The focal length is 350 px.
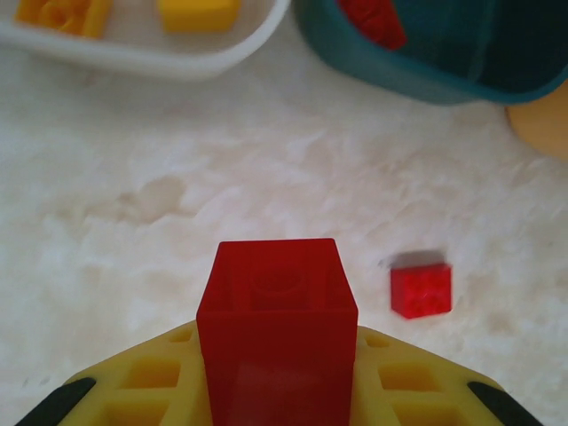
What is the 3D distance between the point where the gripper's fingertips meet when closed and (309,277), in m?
0.02

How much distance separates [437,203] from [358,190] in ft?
0.21

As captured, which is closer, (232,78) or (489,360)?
(232,78)

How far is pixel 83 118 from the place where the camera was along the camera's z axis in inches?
7.85

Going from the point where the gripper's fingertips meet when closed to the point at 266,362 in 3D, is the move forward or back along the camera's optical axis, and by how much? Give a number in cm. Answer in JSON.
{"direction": "back", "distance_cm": 2.3}

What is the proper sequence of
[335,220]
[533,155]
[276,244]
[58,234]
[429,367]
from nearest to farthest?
[429,367] < [276,244] < [58,234] < [335,220] < [533,155]

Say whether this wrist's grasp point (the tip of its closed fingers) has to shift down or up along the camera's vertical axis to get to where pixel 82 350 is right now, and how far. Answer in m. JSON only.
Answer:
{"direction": "down", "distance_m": 0.048}

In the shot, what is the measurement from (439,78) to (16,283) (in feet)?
0.85

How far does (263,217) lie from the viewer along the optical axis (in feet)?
0.75

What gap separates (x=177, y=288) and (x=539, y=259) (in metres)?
0.28

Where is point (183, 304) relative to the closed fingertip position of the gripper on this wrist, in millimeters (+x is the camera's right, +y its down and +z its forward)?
(-61, 22, 129)

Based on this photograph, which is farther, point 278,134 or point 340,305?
point 278,134

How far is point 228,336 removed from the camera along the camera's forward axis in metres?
0.07

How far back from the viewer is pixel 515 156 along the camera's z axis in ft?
0.88

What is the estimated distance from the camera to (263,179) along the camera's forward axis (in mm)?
226

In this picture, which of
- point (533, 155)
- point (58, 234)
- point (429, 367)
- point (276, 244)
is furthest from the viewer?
point (533, 155)

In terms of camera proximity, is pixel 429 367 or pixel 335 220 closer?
pixel 429 367

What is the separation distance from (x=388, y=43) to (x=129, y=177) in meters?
0.18

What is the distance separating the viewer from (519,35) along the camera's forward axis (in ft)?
0.73

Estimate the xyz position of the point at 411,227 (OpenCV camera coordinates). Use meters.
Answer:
(0.097, 0.008, 0.253)

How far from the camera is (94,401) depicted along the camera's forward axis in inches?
2.21

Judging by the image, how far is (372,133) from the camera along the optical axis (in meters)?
0.24

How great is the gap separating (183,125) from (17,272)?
12.8 cm

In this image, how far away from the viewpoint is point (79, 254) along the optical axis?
206mm

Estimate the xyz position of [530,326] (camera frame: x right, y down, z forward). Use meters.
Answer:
(0.210, 0.092, 0.287)

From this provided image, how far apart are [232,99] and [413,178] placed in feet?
0.45

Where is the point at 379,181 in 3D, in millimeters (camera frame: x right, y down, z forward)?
(71, -24, 244)
